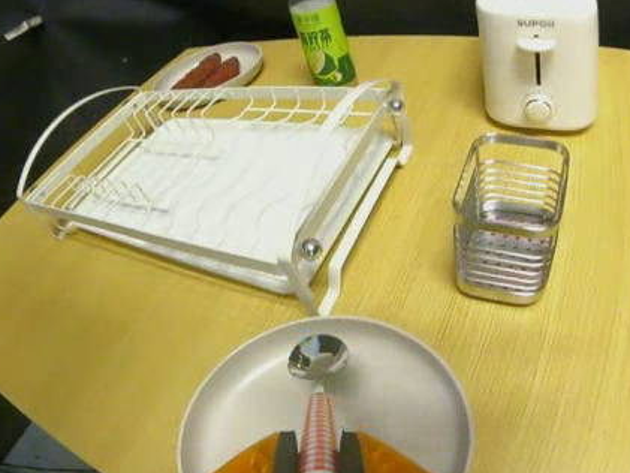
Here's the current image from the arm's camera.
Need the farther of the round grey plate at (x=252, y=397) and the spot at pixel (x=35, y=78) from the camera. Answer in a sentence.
That's the spot at pixel (x=35, y=78).
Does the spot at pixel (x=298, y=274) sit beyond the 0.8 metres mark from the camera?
nope
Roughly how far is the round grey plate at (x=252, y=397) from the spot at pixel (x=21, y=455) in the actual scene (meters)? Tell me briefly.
Close to 1.441 metres.
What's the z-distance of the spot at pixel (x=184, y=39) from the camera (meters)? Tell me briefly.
0.967 metres, roughly.
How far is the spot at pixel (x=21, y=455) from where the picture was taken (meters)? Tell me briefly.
Approximately 1.233 metres.
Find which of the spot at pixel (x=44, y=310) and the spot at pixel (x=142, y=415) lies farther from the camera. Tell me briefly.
the spot at pixel (x=44, y=310)
